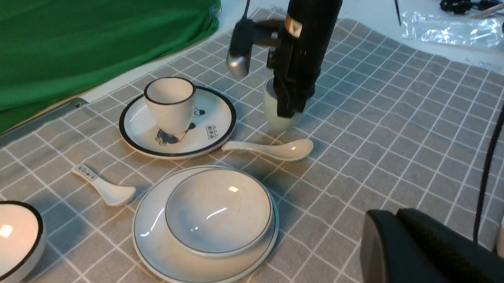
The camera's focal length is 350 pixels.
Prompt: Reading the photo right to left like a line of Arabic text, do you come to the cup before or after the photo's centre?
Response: after

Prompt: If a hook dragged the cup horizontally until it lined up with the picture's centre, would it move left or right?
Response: right

